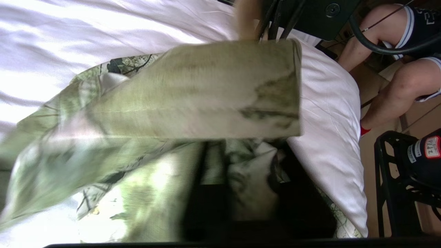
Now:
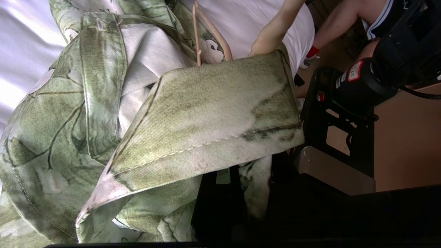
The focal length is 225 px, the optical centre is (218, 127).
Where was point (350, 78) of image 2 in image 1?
[428, 155]
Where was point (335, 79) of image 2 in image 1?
[406, 150]
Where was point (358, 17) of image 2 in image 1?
[379, 41]
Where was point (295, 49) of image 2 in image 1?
[354, 127]
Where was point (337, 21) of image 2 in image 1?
[358, 48]
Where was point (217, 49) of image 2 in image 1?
hidden
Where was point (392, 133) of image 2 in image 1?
out of view
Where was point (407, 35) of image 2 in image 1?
out of view
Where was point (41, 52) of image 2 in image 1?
out of view
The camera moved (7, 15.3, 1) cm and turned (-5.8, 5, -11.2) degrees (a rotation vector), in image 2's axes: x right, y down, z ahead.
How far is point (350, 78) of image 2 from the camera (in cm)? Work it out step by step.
In image 1: (428, 155)
Lens distortion: too large to triangulate
Estimated depth ≈ 38.0 cm
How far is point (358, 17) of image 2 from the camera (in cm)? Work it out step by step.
In image 1: (379, 41)
Lens distortion: small
Corrected for the turn = (379, 41) rotated by (5.8, -5, 11.2) degrees = (371, 51)
Parallax in y = 51 - 17 = 34 px
Pixels from centre = 51 - 127 = -76 px
Depth = (focal length · move down - pixels from centre · move ahead) / parallax = (225 · 15.3 - (-76) · 1) / 34 = (3442.5 - (-76)) / 34 = 3518.5 / 34 = 103.5 cm
